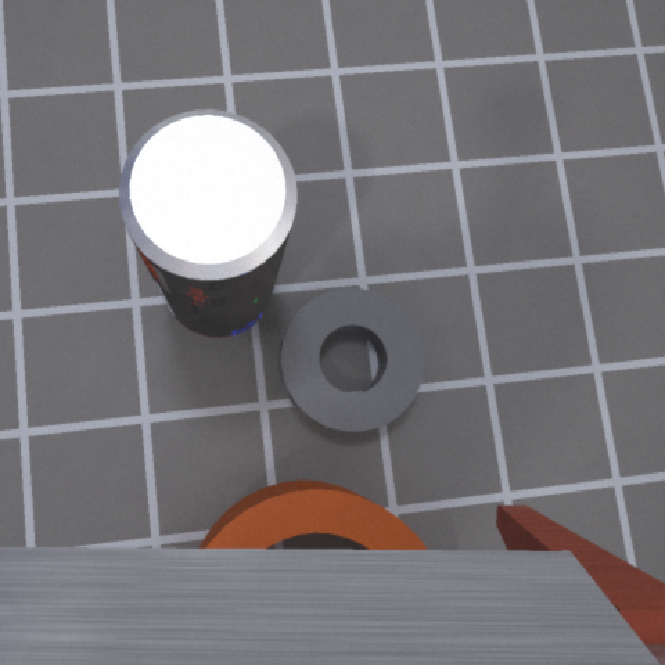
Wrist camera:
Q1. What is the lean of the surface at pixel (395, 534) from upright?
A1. 90 deg.

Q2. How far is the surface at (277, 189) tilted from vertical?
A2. 88 deg.

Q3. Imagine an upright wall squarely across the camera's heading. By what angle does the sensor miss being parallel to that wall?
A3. 78 deg.

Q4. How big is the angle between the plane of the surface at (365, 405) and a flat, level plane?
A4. 0 deg.

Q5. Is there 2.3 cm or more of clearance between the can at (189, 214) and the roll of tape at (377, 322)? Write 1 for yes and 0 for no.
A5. 0

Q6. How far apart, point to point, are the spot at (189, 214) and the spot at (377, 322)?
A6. 14.1 cm.

